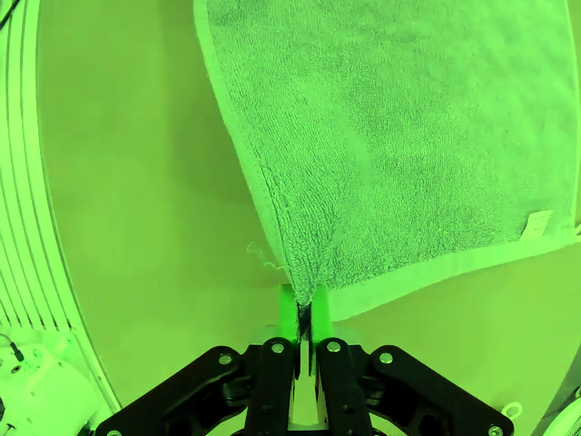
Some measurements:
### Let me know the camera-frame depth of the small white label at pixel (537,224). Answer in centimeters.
24.5 centimeters.

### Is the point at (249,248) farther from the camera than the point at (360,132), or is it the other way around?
The point at (249,248).

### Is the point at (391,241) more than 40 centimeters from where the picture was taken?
No.

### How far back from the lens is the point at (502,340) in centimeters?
28.7 centimeters.

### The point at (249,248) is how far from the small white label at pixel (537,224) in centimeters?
25.8 centimeters.

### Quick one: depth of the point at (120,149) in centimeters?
20.6 centimeters.

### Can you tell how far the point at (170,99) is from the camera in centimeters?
20.0 centimeters.

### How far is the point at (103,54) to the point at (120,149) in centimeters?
7.2 centimeters.

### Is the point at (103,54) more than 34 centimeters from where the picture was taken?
No.

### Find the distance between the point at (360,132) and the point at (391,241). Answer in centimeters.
7.7 centimeters.

